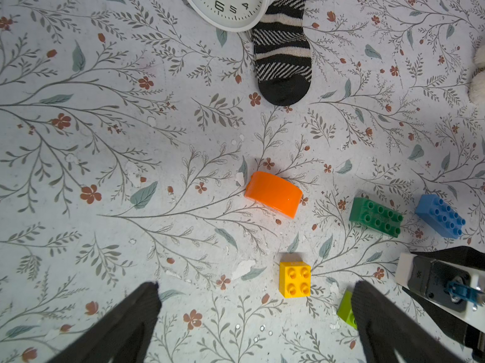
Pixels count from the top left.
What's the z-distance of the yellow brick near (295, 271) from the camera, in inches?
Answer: 9.3 in
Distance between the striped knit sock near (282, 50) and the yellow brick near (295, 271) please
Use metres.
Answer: 0.256 m
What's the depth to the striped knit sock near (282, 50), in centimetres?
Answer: 26.9 cm
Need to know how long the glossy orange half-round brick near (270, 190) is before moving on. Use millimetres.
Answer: 60 mm
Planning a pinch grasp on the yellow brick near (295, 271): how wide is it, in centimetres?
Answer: 3.5 cm
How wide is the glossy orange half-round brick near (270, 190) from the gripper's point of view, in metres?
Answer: 0.032 m
